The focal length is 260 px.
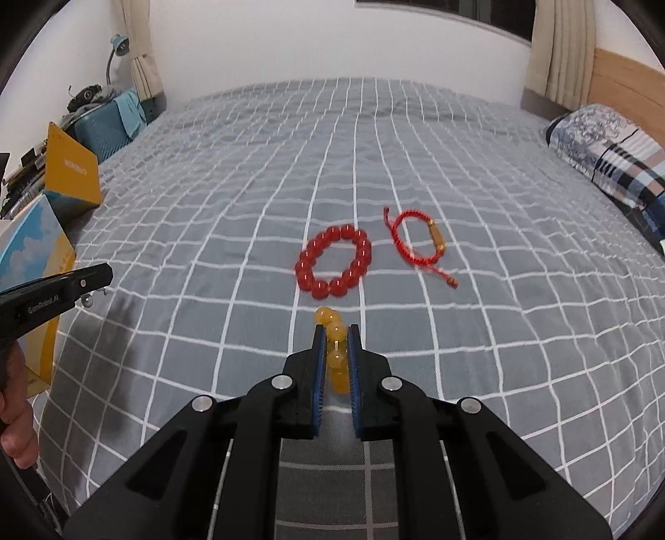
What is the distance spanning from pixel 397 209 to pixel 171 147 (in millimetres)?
682

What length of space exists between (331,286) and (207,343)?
0.102m

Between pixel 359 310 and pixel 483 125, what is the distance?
0.798m

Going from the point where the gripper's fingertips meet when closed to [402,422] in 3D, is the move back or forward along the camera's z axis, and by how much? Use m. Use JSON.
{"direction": "back", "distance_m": 0.074}

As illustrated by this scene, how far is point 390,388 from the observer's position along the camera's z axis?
0.069 meters

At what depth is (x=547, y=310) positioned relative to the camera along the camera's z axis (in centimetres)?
17.3

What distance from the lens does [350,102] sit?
681mm

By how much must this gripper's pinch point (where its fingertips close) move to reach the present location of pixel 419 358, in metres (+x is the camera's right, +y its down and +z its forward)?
(0.051, 0.021, 0.025)

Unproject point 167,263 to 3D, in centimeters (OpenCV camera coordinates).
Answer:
(-17.2, -0.7, 21.4)

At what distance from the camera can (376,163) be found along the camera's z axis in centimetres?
37.9

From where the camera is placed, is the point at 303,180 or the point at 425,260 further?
the point at 303,180

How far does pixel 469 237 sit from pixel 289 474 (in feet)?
0.823

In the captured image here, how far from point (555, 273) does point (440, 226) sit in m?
0.139

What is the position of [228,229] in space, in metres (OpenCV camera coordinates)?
(-0.114, -0.042, 0.244)

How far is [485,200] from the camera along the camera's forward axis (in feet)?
0.967

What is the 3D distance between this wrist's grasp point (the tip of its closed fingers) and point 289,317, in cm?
6.1

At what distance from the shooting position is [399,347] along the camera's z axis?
160 mm

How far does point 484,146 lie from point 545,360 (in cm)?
55.3

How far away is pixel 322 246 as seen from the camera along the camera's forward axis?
226 millimetres

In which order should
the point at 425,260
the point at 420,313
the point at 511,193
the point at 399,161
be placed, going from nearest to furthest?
the point at 420,313 < the point at 425,260 < the point at 511,193 < the point at 399,161

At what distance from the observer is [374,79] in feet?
2.584

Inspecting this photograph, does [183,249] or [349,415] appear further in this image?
[183,249]

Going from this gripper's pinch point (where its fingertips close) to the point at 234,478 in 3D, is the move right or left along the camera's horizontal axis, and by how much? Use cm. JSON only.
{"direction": "left", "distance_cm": 2.3}

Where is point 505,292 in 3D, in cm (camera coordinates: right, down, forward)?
(14.4, 1.9, 19.0)

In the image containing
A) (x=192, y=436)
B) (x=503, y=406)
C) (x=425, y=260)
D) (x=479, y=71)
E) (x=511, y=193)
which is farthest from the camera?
(x=479, y=71)

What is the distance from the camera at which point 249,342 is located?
0.533 ft
